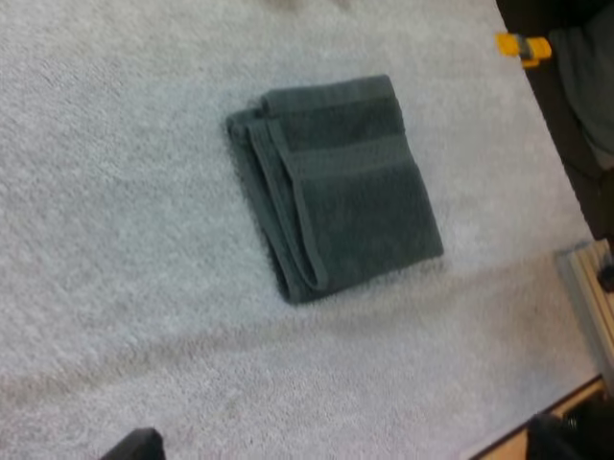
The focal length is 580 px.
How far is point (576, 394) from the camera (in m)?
0.48
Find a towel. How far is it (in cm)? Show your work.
Pixel: (331, 172)
Edge pixels: (303, 88), (366, 278)
Apparent size = √((366 − 303)² + (278 − 88)²) = 200 px
True size ≈ 12.6 cm
Distance = focal length × true size / apparent size = 580 × 12.6 / 200 = 36.5 cm
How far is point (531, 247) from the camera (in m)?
0.49
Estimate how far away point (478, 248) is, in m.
0.44
